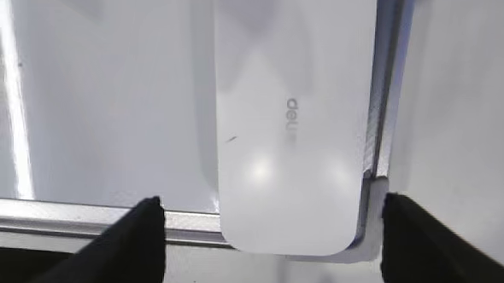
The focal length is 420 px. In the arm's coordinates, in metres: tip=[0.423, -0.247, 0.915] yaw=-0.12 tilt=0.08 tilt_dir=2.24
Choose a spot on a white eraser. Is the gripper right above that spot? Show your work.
White eraser: at (290, 106)
Going straight down, the gripper lands at: (276, 149)
Offset right in the image: about 0.005 m
Offset up in the image: about 0.018 m
Image right, in the arm's axes = (cos(yaw), sin(yaw)) = (cos(-0.12), sin(-0.12)) = (0.993, -0.120)
Image up, in the arm's axes = (-sin(yaw), cos(yaw)) = (0.120, 0.993)
Move = offset right * image right + offset up * image up = 0.005 * (0.993, -0.120) + 0.018 * (0.120, 0.993) = (0.007, 0.017) m
Target = tip + move = (0.423, -0.247) + (0.007, 0.017) = (0.430, -0.230) m
Length of the move = sqrt(0.007^2 + 0.017^2) = 0.018 m
Lined up (within 0.02 m)? 0.018 < 0.02, so yes
